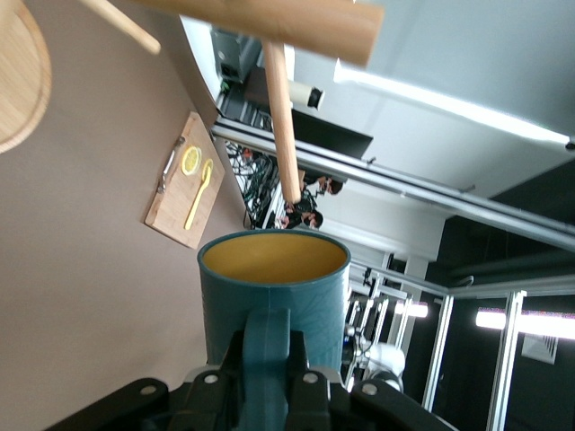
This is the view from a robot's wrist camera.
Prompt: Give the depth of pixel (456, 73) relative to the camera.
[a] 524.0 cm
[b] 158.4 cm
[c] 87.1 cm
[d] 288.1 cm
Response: d

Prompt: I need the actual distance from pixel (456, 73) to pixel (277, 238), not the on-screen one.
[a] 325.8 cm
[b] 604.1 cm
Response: a

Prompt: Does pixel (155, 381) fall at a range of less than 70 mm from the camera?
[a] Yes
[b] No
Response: b

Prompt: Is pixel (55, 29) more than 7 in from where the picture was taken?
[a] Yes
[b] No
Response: a

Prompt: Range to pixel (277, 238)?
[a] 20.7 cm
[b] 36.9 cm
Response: a

